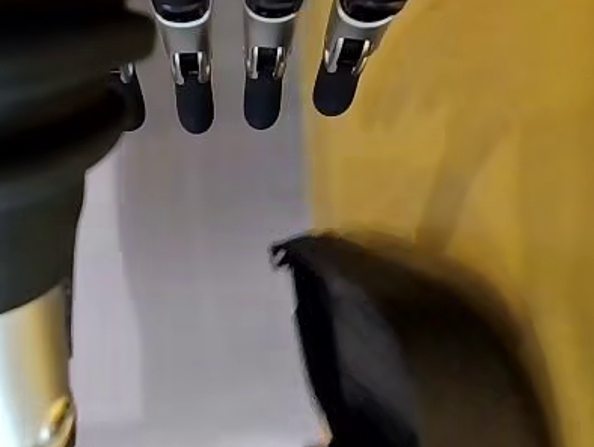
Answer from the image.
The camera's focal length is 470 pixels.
Is it the case that the surface at [499, 107] lies farther from the camera than the surface at [205, 15]? Reply YES or NO.
YES

The surface at [85, 29] or the surface at [71, 402]: which one is farther away from the camera?
the surface at [71, 402]

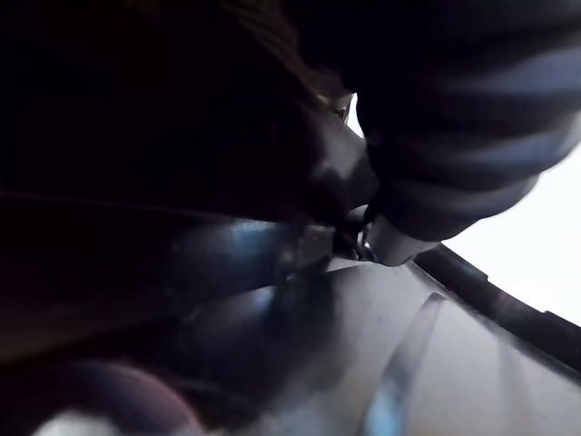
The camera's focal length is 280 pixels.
Is it the case that the surface at [408, 319] lies farther from the camera than the surface at [211, 302]? Reply YES or NO.
YES

The surface at [459, 345] or the surface at [231, 317]: which one is farther away from the camera?
the surface at [459, 345]

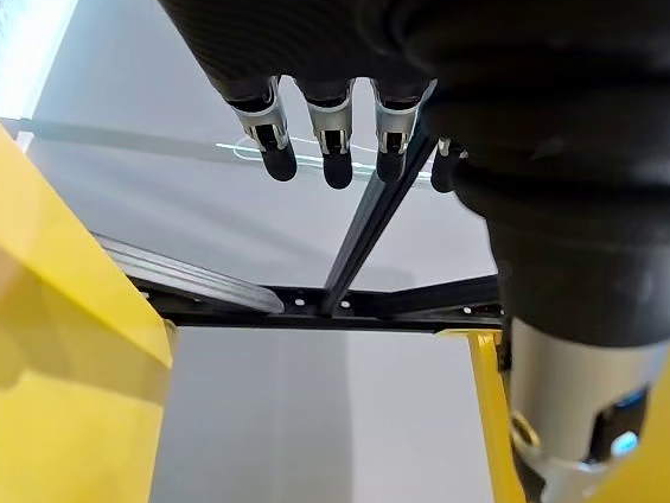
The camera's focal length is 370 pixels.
Is it the case that the surface at [205, 44] lies farther from the camera than the surface at [361, 465]? Reply YES or NO.
NO

The surface at [565, 304] or the surface at [53, 396]: which one is farther away from the camera?
the surface at [53, 396]

